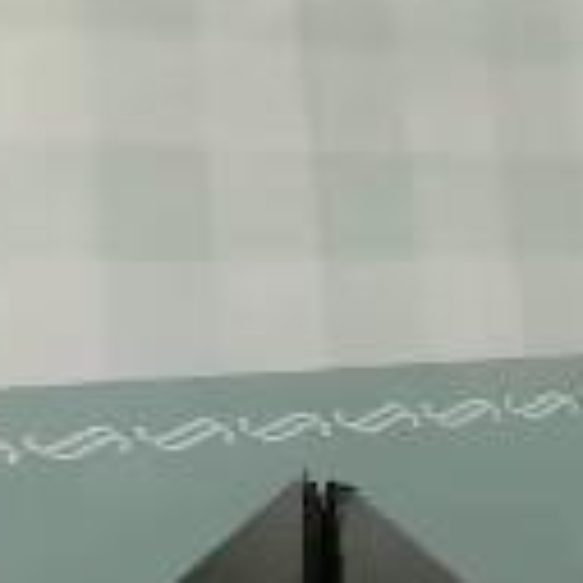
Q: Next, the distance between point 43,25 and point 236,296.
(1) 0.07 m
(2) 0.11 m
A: (2) 0.11 m
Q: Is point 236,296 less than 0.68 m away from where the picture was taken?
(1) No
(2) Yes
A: (2) Yes
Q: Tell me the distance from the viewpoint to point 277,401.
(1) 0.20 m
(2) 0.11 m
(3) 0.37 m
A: (3) 0.37 m
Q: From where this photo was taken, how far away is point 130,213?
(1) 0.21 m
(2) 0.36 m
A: (2) 0.36 m
